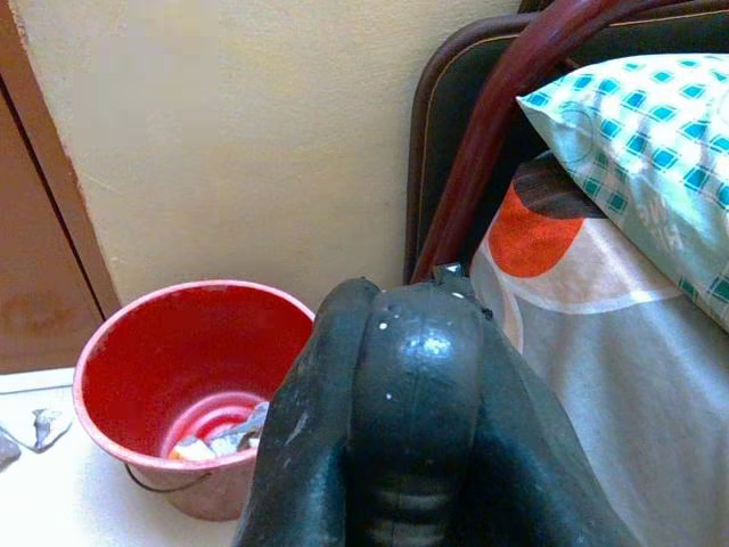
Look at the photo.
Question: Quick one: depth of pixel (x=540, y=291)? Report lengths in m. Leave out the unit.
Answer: 0.457

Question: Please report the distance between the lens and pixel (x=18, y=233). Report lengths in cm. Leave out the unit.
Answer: 61.8

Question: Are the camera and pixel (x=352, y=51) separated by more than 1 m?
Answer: no

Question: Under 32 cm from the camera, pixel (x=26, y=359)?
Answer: no

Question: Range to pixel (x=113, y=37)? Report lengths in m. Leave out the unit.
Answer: 0.469

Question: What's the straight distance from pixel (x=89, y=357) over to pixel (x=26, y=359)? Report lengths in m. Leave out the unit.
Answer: 0.337

